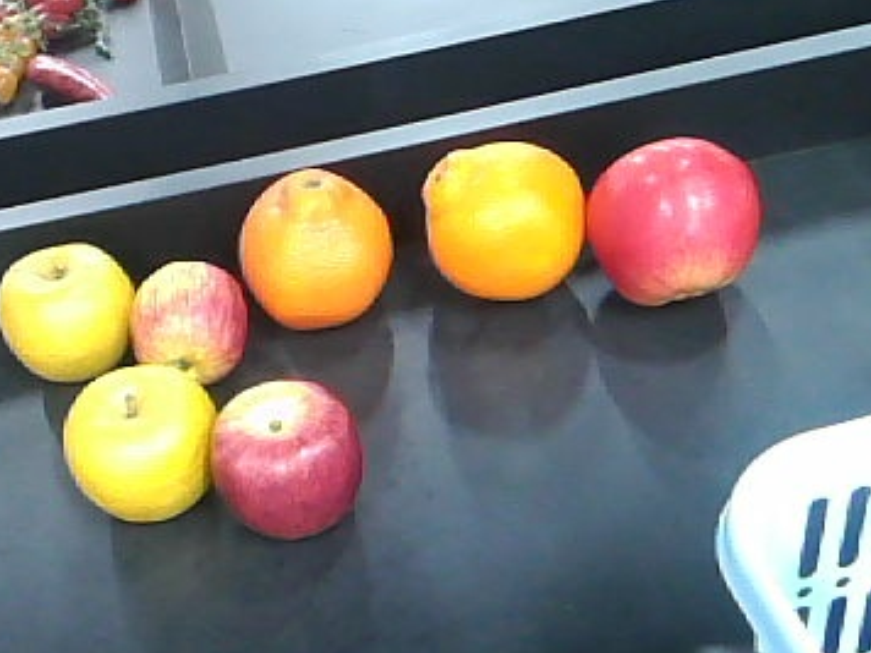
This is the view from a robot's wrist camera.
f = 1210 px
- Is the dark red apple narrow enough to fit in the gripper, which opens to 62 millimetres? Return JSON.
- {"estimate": false}
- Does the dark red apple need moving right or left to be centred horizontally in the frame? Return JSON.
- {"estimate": "left"}
